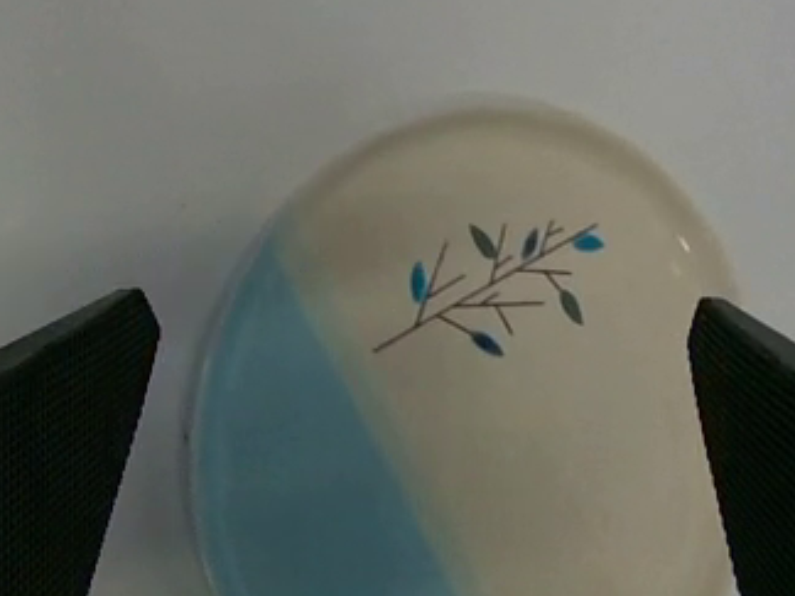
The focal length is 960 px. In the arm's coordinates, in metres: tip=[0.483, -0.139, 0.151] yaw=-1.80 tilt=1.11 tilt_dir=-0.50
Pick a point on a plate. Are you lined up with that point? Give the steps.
Plate: pixel (452, 511)
Where the gripper would land, going straight down: (200, 330)
Offset right in the image ≈ 0.083 m
Offset up in the image ≈ -0.055 m
Image right, in the arm's axes = (cos(yaw), sin(yaw)) = (cos(-1.80), sin(-1.80)) = (-0.227, -0.974)
Image up, in the arm's axes = (-sin(yaw), cos(yaw)) = (0.974, -0.227)
Move = offset right × image right + offset up × image up = 0.083 × (-0.227, -0.974) + (-0.055) × (0.974, -0.227) = (-0.072, -0.068) m
Goal = tip + move = (0.483, -0.139) + (-0.072, -0.068) = (0.411, -0.207) m
Length of the move = √((-0.072)² + (-0.068)²) = 0.099 m
Lined up (within 0.02 m)? 0.099 ≥ 0.02, so no
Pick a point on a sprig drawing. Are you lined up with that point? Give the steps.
Sprig drawing: pixel (487, 305)
Where the gripper would land, going straight down: (200, 330)
Offset right in the image ≈ 0.092 m
Offset up in the image ≈ 0.010 m
Image right, in the arm's axes = (cos(yaw), sin(yaw)) = (cos(-1.80), sin(-1.80)) = (-0.227, -0.974)
Image up, in the arm's axes = (-sin(yaw), cos(yaw)) = (0.974, -0.227)
Move = offset right × image right + offset up × image up = 0.092 × (-0.227, -0.974) + 0.010 × (0.974, -0.227) = (-0.011, -0.092) m
Goal = tip + move = (0.483, -0.139) + (-0.011, -0.092) = (0.472, -0.231) m
Length of the move = √((-0.011)² + (-0.092)²) = 0.093 m
Lined up (within 0.02 m)? 0.093 ≥ 0.02, so no
